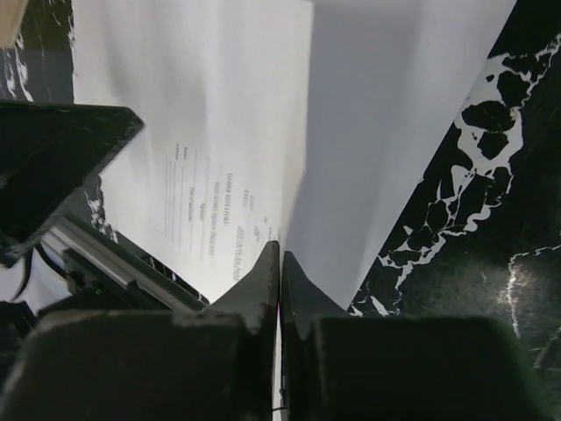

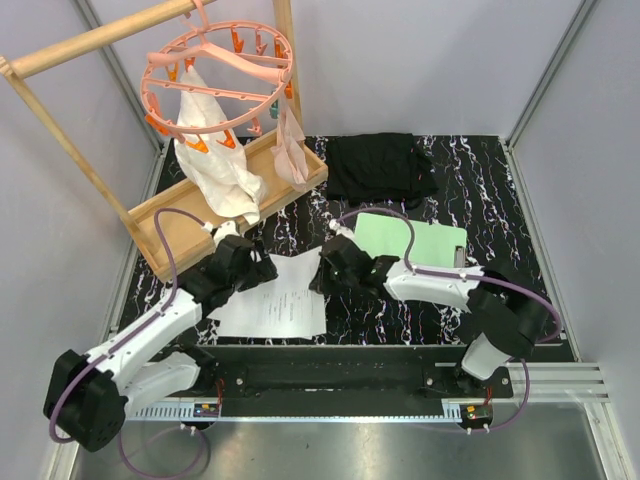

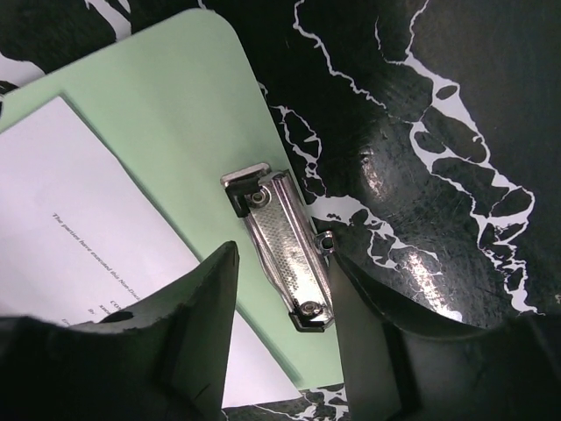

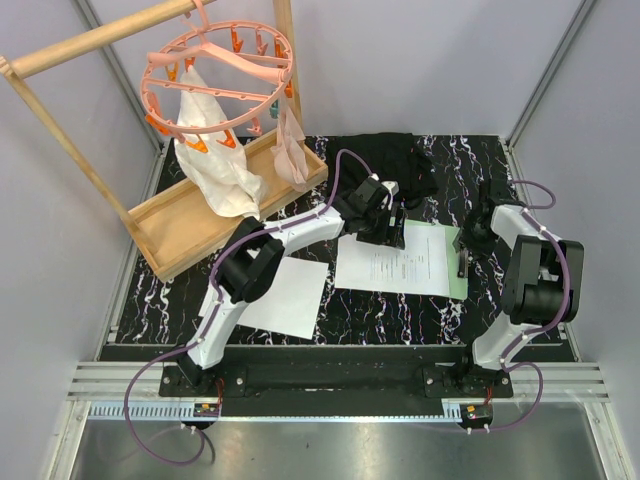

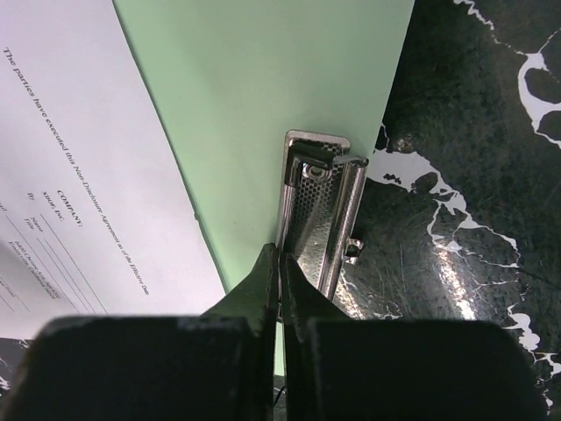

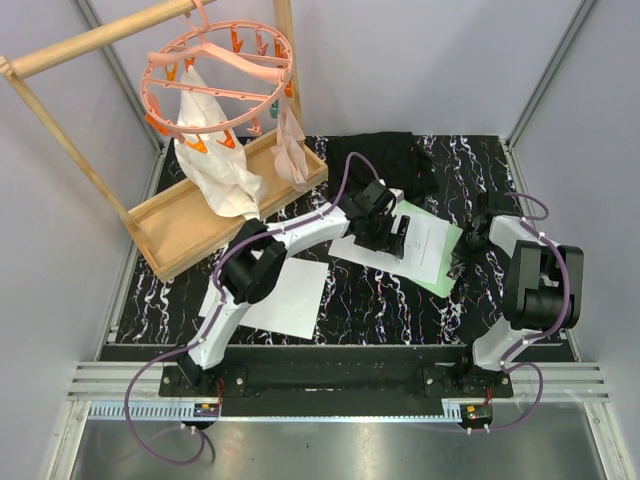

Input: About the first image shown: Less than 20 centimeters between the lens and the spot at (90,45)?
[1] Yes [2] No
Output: [2] No
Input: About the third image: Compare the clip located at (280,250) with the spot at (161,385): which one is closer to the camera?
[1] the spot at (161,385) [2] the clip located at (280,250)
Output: [1] the spot at (161,385)
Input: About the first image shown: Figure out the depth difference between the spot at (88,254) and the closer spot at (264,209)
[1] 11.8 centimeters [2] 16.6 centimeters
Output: [2] 16.6 centimeters
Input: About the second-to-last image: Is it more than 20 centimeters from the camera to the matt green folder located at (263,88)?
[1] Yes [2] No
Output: [2] No
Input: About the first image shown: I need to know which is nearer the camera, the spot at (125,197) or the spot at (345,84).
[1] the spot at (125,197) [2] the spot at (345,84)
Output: [2] the spot at (345,84)
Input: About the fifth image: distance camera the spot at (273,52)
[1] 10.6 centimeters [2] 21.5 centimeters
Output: [1] 10.6 centimeters
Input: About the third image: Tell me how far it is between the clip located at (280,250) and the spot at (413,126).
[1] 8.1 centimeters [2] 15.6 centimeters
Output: [1] 8.1 centimeters
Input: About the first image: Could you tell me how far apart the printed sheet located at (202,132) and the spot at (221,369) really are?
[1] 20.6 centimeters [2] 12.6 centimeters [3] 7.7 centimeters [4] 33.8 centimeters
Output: [1] 20.6 centimeters
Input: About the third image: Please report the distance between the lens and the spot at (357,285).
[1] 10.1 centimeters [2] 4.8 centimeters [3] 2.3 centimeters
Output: [1] 10.1 centimeters
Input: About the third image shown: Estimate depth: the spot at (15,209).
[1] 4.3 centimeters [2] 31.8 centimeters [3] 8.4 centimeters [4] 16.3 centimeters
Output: [4] 16.3 centimeters
